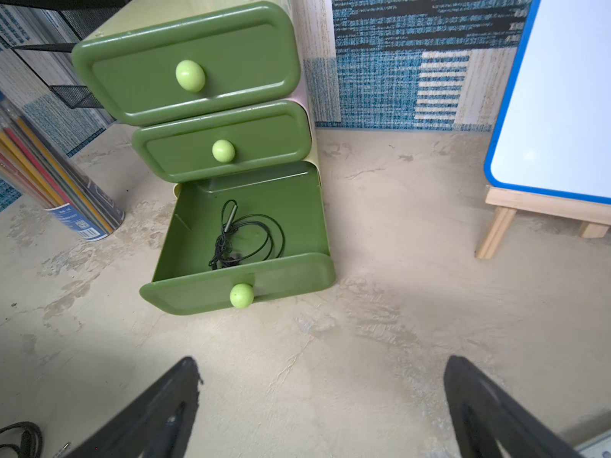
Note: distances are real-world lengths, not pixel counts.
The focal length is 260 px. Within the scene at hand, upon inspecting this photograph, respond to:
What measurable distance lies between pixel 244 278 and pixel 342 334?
0.116 m

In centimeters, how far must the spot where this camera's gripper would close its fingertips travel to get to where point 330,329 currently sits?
18.9

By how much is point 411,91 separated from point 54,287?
62.4cm

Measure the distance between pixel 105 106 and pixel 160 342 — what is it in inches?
9.47

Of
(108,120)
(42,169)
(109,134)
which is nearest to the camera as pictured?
(42,169)

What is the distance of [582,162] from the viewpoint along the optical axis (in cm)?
20.0

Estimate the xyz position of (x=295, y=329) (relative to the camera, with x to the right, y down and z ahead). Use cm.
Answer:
(-1.0, 10.3, 28.5)

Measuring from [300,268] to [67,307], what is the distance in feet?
1.095

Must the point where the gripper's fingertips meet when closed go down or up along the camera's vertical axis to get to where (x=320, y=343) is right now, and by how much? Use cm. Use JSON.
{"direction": "down", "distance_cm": 6.2}

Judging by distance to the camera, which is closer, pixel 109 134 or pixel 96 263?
pixel 96 263

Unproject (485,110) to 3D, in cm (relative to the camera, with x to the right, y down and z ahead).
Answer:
(30.9, -18.9, 41.9)

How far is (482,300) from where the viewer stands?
0.847 ft

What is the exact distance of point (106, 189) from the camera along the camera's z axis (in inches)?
20.74

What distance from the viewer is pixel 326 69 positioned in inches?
18.36

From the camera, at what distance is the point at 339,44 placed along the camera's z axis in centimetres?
43.2

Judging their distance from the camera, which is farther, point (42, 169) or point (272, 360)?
point (42, 169)

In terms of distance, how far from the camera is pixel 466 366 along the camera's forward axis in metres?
0.082

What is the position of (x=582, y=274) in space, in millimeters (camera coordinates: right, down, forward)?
(292, 45, 251)

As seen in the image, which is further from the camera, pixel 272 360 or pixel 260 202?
pixel 260 202

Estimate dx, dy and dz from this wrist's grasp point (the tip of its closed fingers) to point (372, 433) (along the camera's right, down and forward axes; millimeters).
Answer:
(50, 112, 121)

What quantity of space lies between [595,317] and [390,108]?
39.8 centimetres

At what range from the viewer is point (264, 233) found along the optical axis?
1.225 ft

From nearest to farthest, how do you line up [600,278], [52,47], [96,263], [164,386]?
1. [164,386]
2. [600,278]
3. [96,263]
4. [52,47]

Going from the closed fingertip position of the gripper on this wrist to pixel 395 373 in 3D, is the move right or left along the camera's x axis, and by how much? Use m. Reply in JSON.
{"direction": "right", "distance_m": 0.078}

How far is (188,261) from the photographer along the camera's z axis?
0.360 meters

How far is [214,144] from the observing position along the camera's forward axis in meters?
0.306

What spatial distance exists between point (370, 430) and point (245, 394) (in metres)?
0.121
